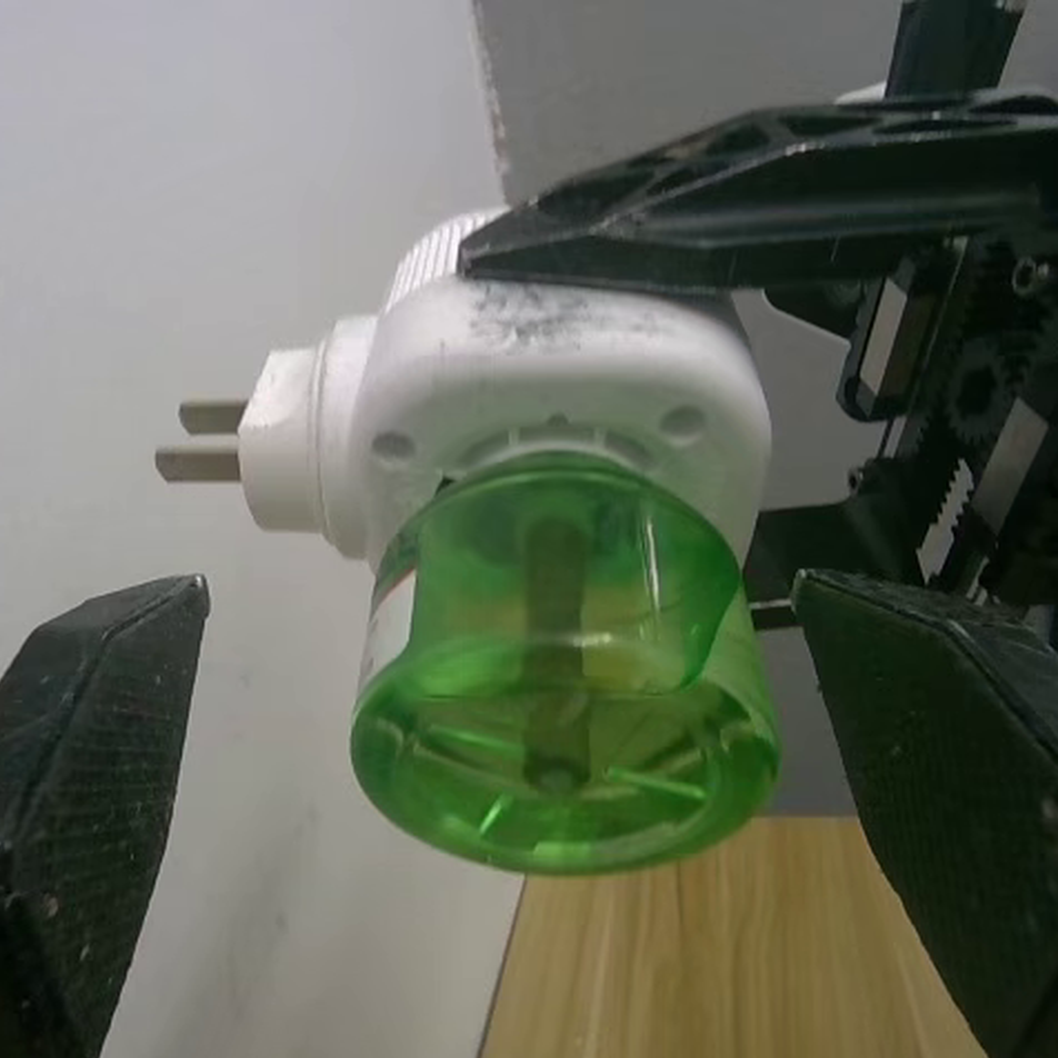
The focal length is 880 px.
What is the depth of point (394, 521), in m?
0.104
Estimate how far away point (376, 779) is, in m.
0.094
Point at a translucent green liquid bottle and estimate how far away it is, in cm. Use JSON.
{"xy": [567, 716], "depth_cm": 8.6}
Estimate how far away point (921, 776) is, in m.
0.077
